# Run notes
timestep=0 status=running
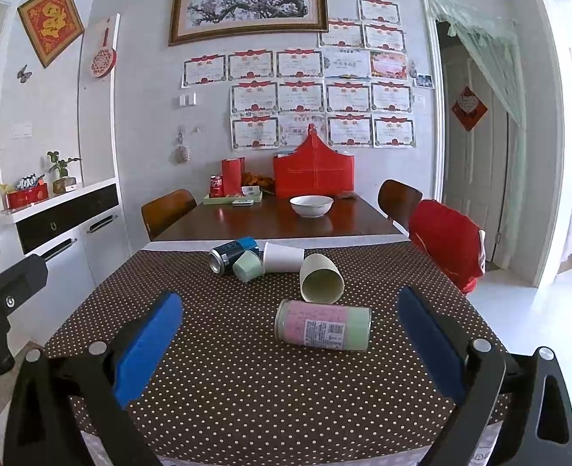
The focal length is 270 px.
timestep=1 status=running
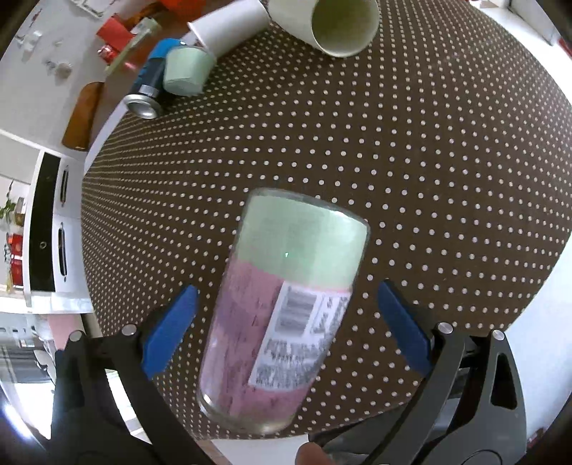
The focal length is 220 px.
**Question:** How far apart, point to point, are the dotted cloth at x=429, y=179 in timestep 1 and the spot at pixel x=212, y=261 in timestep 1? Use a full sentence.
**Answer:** The actual distance between the dotted cloth at x=429, y=179 in timestep 1 and the spot at pixel x=212, y=261 in timestep 1 is close to 7 in.

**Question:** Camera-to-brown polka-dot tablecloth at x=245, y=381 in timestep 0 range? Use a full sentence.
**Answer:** In camera coordinates, the brown polka-dot tablecloth at x=245, y=381 in timestep 0 has a depth of 13 in.

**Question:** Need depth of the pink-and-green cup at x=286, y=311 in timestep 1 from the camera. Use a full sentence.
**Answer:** The range from the camera to the pink-and-green cup at x=286, y=311 in timestep 1 is 3 in.

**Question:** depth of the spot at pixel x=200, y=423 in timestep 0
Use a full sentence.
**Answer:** The depth at the spot at pixel x=200, y=423 in timestep 0 is 10 in.

